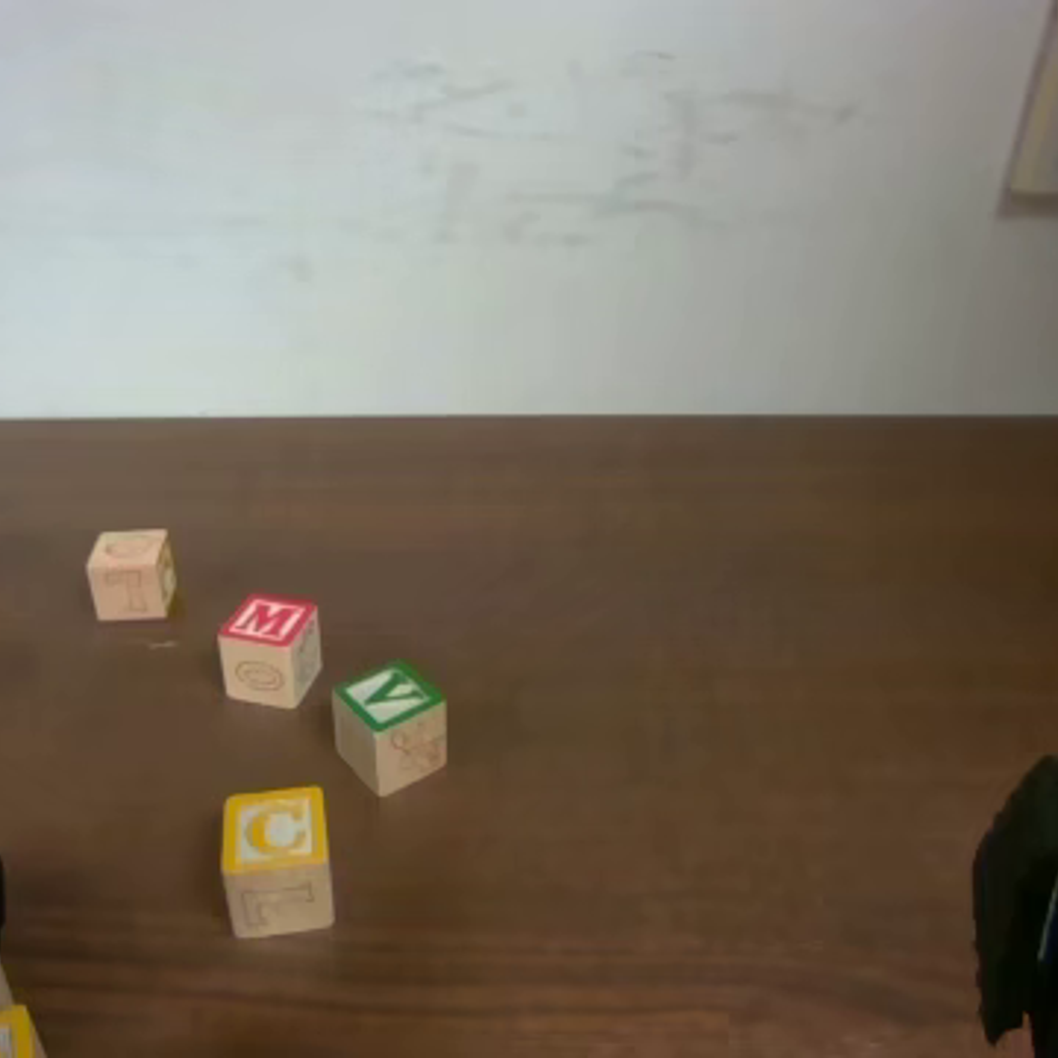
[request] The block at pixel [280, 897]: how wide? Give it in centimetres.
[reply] 3.0 cm.
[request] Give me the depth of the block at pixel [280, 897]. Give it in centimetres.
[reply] 28.2 cm.
